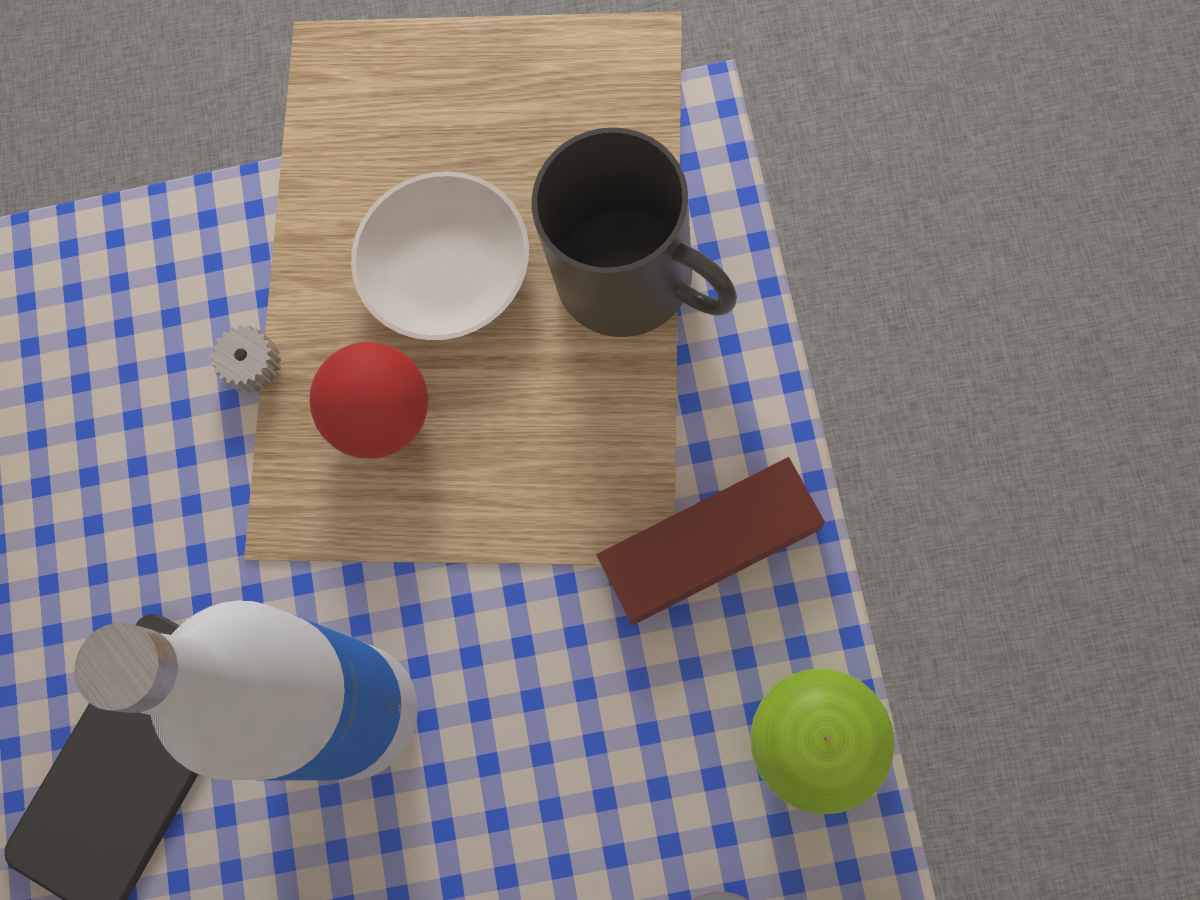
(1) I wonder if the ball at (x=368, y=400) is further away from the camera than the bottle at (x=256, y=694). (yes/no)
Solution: Yes.
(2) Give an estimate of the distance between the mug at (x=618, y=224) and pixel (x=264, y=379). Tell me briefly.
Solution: Looks like 23.1 cm.
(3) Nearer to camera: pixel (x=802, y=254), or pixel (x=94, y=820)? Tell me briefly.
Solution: Closer: pixel (x=94, y=820)
